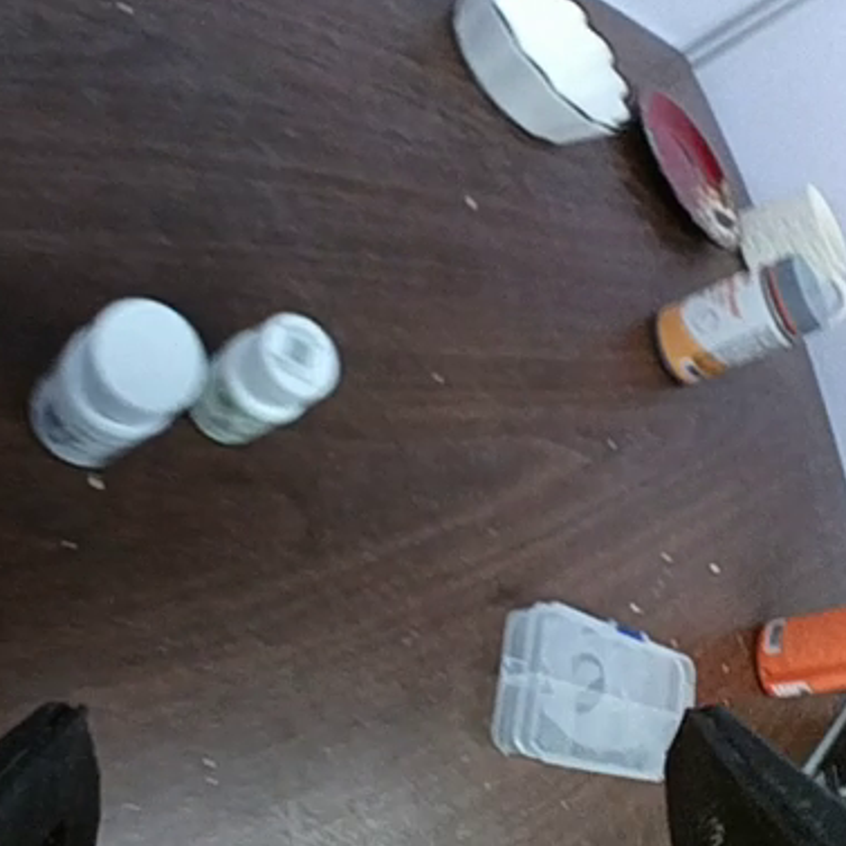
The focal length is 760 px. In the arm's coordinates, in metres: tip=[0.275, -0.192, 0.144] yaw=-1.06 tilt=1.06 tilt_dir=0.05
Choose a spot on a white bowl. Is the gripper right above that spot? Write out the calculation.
White bowl: pixel (499, 34)
Where the gripper would land: (85, 721)
Error right in the picture ≈ 0.159 m
Error up in the picture ≈ 0.364 m
Picture right, in the arm's axes = (cos(yaw), sin(yaw)) = (cos(-1.06), sin(-1.06)) = (0.489, -0.872)
Picture up, in the arm's axes = (-sin(yaw), cos(yaw)) = (0.872, 0.489)
Move = error right × picture right + error up × picture up = 0.159 × (0.489, -0.872) + 0.364 × (0.872, 0.489) = (0.395, 0.039) m
Goal = tip + move = (0.275, -0.192) + (0.395, 0.039) = (0.670, -0.153) m
Length of the move = √(0.395² + 0.039²) = 0.397 m
Lined up (within 0.02 m)? 0.397 ≥ 0.02, so no
